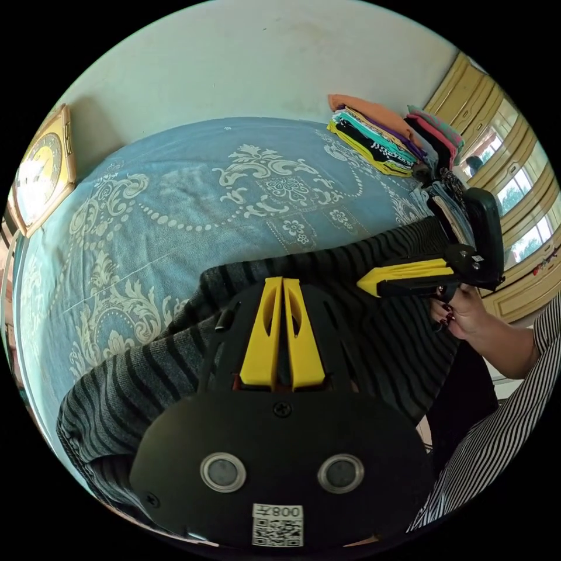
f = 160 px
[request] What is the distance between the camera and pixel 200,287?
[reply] The camera is 21.1cm from pixel 200,287.
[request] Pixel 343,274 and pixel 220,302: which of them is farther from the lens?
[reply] It would be pixel 343,274.
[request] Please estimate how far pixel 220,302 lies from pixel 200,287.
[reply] About 3.7cm, straight-line.
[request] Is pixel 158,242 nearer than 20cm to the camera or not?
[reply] no
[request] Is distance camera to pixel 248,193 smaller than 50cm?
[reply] yes
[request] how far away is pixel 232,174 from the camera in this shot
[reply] Approximately 34.4cm.
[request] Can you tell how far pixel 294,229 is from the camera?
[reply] Roughly 32.2cm.
